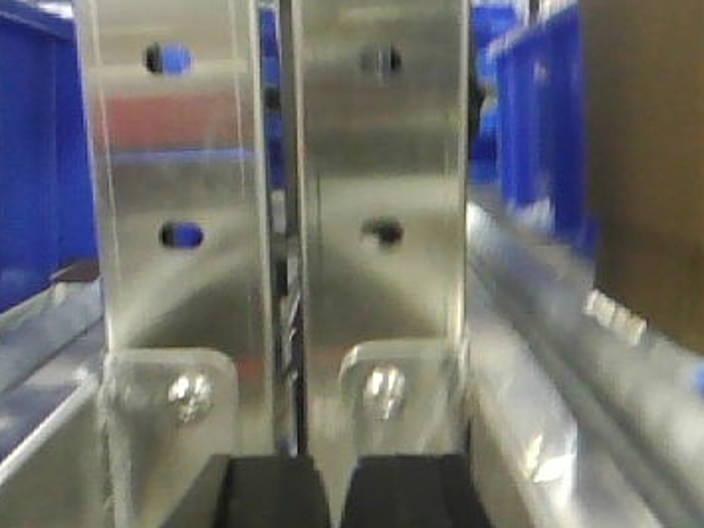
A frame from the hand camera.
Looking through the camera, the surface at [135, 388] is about 28.4 centimetres away.
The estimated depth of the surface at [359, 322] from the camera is 29.0 centimetres.
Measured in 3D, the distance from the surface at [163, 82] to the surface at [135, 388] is 8.9 centimetres.
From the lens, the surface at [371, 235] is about 28.6 centimetres away.
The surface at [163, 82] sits 26.6 centimetres from the camera.
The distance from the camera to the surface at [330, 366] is 28.9 centimetres.
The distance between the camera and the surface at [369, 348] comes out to 29.1 centimetres.
